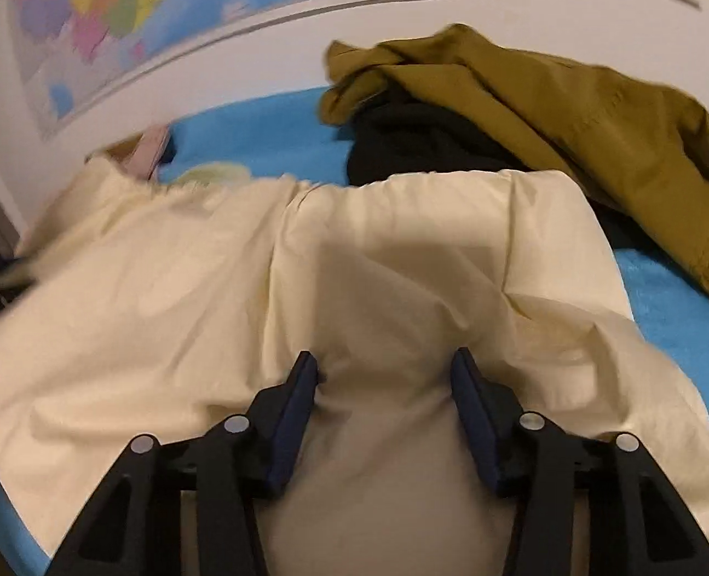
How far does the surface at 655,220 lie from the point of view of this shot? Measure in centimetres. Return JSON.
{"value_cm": 12.2}
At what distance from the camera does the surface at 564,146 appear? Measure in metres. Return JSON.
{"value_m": 0.145}
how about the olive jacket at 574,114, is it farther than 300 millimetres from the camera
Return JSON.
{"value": false}
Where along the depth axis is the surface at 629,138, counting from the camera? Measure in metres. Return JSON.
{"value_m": 0.122}
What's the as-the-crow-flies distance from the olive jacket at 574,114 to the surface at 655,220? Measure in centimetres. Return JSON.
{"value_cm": 7.3}
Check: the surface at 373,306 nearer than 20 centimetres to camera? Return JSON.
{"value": true}
